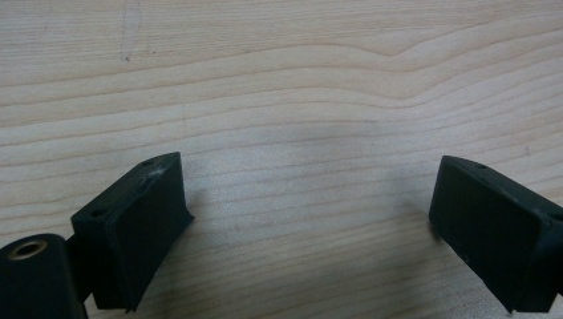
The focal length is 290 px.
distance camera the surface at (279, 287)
approximately 91 mm
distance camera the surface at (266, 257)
approximately 95 mm
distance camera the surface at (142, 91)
approximately 124 mm
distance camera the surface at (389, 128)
approximately 117 mm
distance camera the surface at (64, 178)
approximately 106 mm
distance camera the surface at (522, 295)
approximately 63 mm
